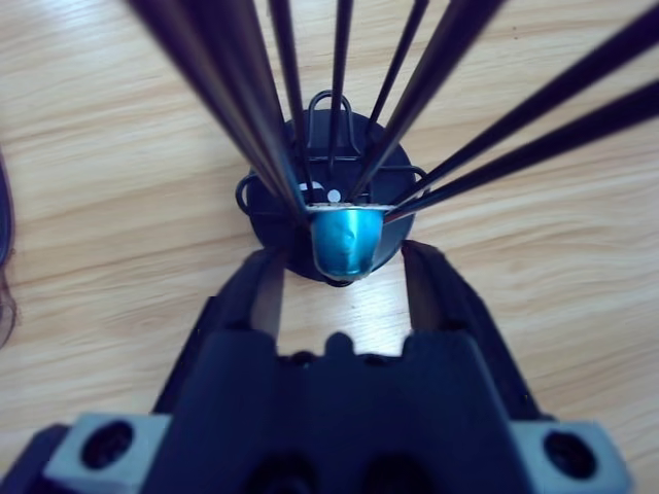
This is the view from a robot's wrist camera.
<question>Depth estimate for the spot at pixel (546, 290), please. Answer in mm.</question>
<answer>217 mm.</answer>
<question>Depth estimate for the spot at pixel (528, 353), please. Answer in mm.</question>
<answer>218 mm.</answer>
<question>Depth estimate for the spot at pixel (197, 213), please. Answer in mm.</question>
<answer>197 mm.</answer>
